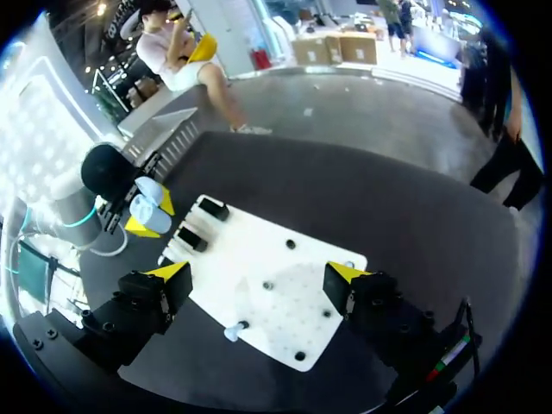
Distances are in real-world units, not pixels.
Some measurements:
A straight line from the spot at pixel [233, 65] to the spot at pixel [240, 155] would be 332 cm long.
The spot at pixel [240, 155] lies at roughly 37 cm from the camera.
Checking the spot at pixel [219, 57] against the spot at pixel [323, 191], the farther from the camera turns out to be the spot at pixel [219, 57].
The additional distance from the camera to the spot at pixel [294, 77], beyond the spot at pixel [217, 226], is 197 cm.
The range from the camera to the spot at pixel [233, 65] is 261 cm.
